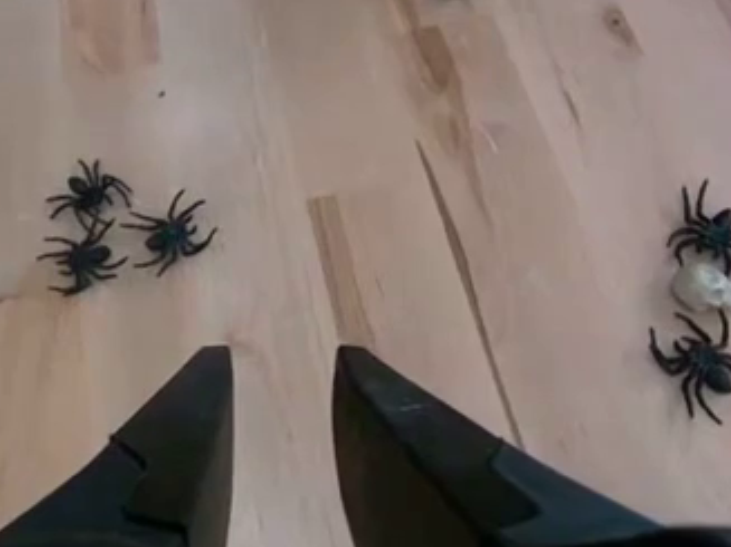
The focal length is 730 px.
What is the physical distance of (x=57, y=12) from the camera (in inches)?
11.98

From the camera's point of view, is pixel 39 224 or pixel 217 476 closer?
pixel 217 476

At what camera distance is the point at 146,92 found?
0.284 metres

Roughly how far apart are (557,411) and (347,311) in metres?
0.070

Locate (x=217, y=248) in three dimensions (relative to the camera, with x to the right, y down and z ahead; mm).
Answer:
(-53, -9, 256)

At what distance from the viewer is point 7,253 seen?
256mm

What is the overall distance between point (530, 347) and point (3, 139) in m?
0.216

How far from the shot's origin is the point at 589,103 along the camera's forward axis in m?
0.276

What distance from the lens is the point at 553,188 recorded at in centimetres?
26.3

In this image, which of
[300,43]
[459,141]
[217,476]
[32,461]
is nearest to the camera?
[217,476]

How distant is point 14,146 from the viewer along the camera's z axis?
27.6 centimetres

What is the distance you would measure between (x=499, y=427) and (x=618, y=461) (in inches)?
1.31

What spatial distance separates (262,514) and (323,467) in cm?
2.3

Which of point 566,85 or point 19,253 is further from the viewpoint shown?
point 566,85

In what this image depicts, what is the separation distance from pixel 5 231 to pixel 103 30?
0.101m

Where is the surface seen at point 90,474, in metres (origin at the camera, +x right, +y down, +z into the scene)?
(-0.026, 0.019, 0.065)

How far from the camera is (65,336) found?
9.56 inches

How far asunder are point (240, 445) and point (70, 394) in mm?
62

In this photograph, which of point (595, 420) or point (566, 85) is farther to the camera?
point (566, 85)

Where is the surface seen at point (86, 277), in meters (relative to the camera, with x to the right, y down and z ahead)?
(-0.101, 0.002, 0.251)

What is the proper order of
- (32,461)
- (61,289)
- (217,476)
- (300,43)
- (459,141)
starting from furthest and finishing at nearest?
(300,43)
(459,141)
(61,289)
(32,461)
(217,476)

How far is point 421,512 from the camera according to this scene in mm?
76

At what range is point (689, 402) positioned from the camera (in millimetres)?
233
